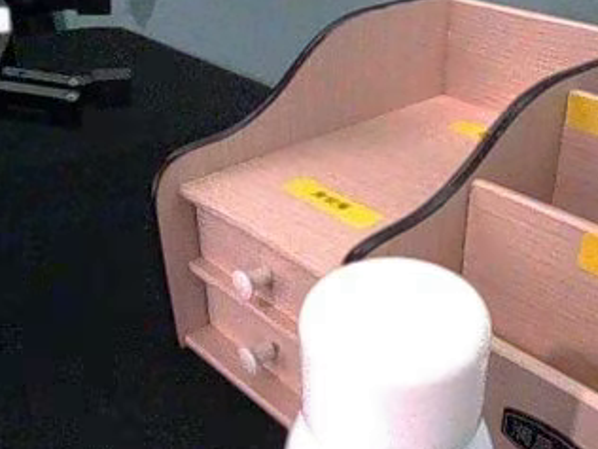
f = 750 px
I'd like the distance from the camera to the point at (229,275). I need it in mm. Answer in JSON.
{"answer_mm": 324}
What distance separates the point at (313,353) from the camera in mm? Answer in JSON.
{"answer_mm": 122}
Compute the norm of the vector from the point at (203,360) to the point at (229,275). I need it in mm. Answer in JSON.
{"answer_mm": 51}
How far does the camera sit from the point at (203,360) in mm? Answer in JSON.
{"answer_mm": 349}
